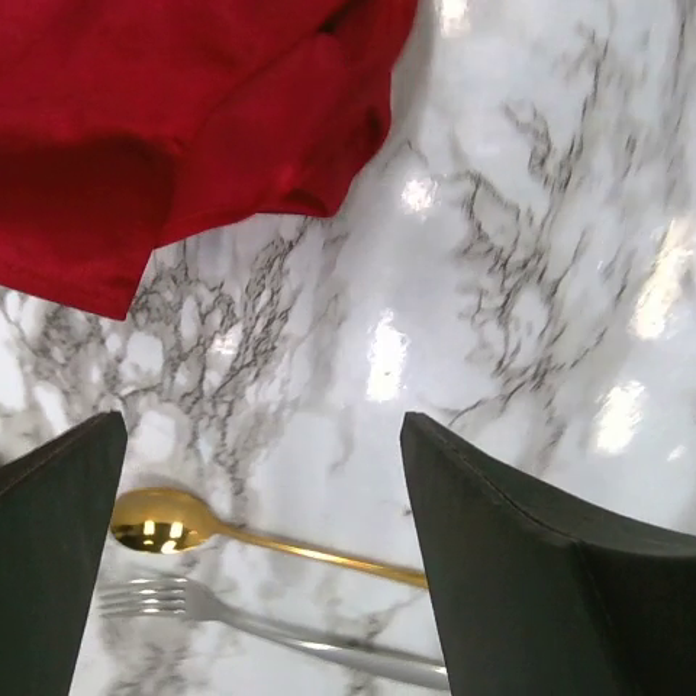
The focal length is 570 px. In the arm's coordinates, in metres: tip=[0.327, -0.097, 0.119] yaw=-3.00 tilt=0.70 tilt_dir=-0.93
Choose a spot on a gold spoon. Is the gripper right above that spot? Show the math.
Gold spoon: pixel (154, 521)
Going straight down, the gripper lands at: (359, 338)
Offset right in the picture ≈ -0.095 m
Offset up in the picture ≈ -0.098 m
Picture right, in the arm's axes = (cos(yaw), sin(yaw)) = (cos(-3.00), sin(-3.00)) = (-0.990, -0.141)
Picture up, in the arm's axes = (-sin(yaw), cos(yaw)) = (0.141, -0.990)
Move = offset right * picture right + offset up * picture up = -0.095 * (-0.990, -0.141) + (-0.098) * (0.141, -0.990) = (0.080, 0.110) m
Goal = tip + move = (0.327, -0.097) + (0.080, 0.110) = (0.407, 0.013) m
Distance to move = sqrt(0.080^2 + 0.110^2) = 0.136 m
Lined up (within 0.02 m)? 0.136 >= 0.02, so no
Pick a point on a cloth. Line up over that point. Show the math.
Cloth: pixel (64, 137)
Going straight down, the gripper lands at: (359, 338)
Offset right in the picture ≈ -0.090 m
Offset up in the picture ≈ 0.078 m
Picture right, in the arm's axes = (cos(yaw), sin(yaw)) = (cos(-3.00), sin(-3.00)) = (-0.990, -0.141)
Picture up, in the arm's axes = (-sin(yaw), cos(yaw)) = (0.141, -0.990)
Move = offset right * picture right + offset up * picture up = -0.090 * (-0.990, -0.141) + 0.078 * (0.141, -0.990) = (0.100, -0.065) m
Goal = tip + move = (0.327, -0.097) + (0.100, -0.065) = (0.427, -0.162) m
Distance to move = sqrt(0.100^2 + (-0.065)^2) = 0.119 m
Lined up before moving (within 0.02 m)? 0.119 >= 0.02, so no
